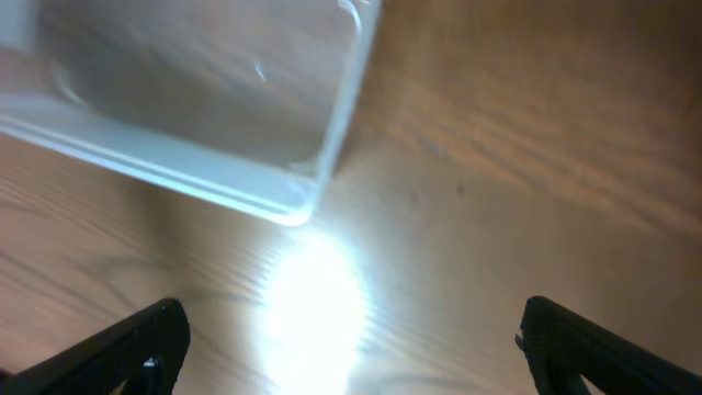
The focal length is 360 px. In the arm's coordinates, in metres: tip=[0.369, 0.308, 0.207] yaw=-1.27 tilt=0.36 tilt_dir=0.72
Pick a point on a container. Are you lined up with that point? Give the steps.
Container: at (193, 93)
Where the gripper would land: (387, 211)
Offset right in the image ≈ -0.175 m
Offset up in the image ≈ 0.103 m
Image right, in the arm's axes = (cos(yaw), sin(yaw)) = (cos(-1.27), sin(-1.27)) = (0.296, -0.955)
Image up, in the arm's axes = (-sin(yaw), cos(yaw)) = (0.955, 0.296)
Move = offset right × image right + offset up × image up = -0.175 × (0.296, -0.955) + 0.103 × (0.955, 0.296) = (0.047, 0.198) m
Target = tip + move = (0.369, 0.308) + (0.047, 0.198) = (0.416, 0.506) m
Length of the move = √(0.047² + 0.198²) = 0.204 m
Lined up (within 0.02 m)? 0.204 ≥ 0.02, so no
